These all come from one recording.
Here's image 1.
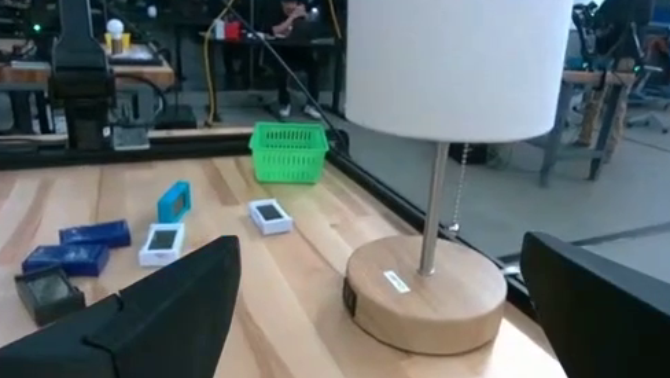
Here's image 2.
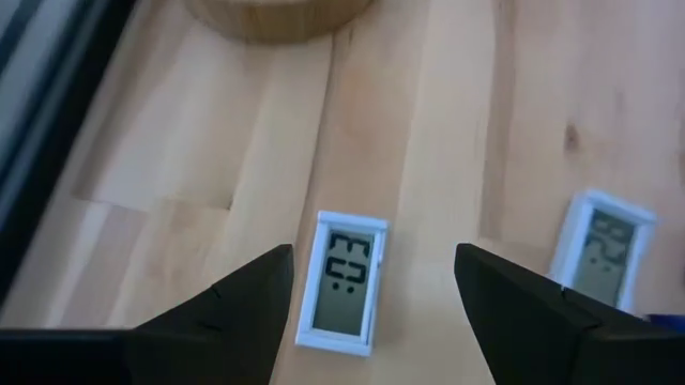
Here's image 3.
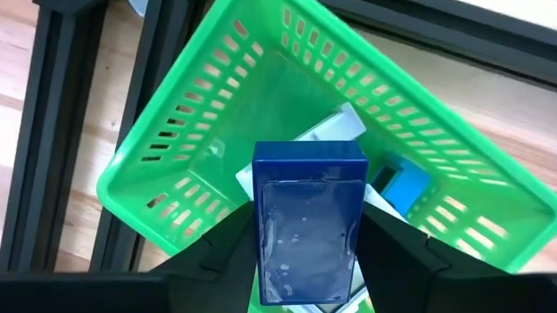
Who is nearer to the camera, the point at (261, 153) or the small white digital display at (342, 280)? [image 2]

small white digital display at (342, 280)

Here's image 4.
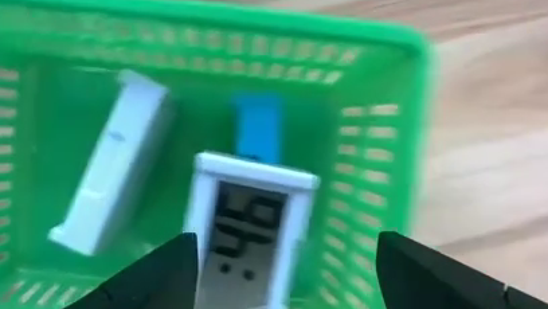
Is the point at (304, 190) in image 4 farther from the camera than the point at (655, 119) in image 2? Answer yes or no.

No

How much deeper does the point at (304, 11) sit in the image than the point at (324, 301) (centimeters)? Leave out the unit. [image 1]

402.6

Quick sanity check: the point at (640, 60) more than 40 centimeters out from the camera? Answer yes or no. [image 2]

No

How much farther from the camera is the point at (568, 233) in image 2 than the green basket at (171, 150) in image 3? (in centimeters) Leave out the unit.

3.0

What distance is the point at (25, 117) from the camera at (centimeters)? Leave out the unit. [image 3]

15.6

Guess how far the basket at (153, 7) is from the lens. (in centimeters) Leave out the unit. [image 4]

11.5

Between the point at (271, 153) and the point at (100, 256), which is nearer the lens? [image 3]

point at (271, 153)

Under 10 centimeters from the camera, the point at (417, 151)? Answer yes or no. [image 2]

No

